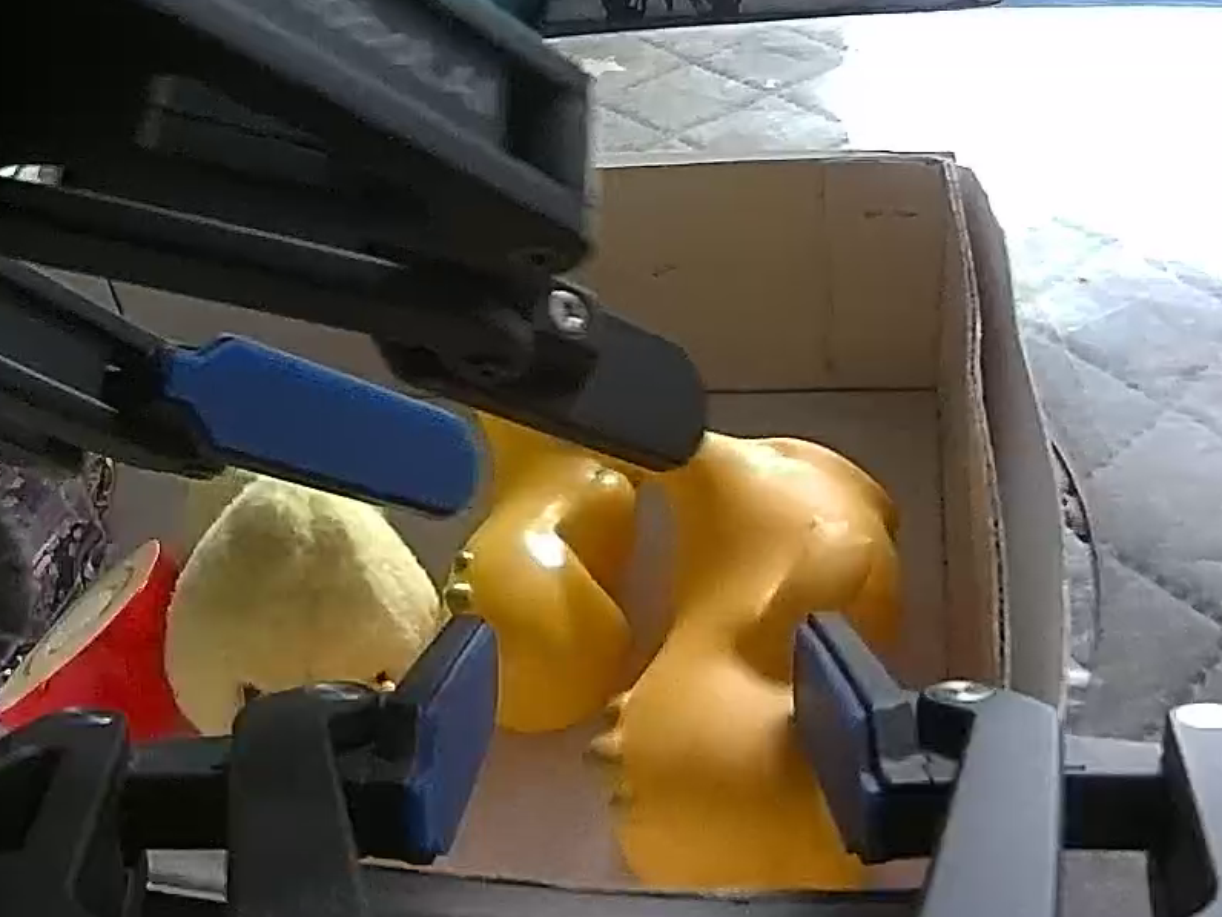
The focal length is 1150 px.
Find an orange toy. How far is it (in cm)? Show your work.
Position in the image: (542, 567)
Edges: (451, 571), (623, 579)
Apparent size = √((623 − 451)² + (579 − 571)²) = 172 px
Physical size ≈ 3.4 cm
Depth = focal length × physical size / apparent size = 1150 × 3.4 / 172 = 22.7 cm
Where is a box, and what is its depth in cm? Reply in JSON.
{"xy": [840, 297], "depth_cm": 27.7}
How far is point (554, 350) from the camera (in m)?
0.134
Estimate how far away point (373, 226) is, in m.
0.096
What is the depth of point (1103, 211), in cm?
35.2
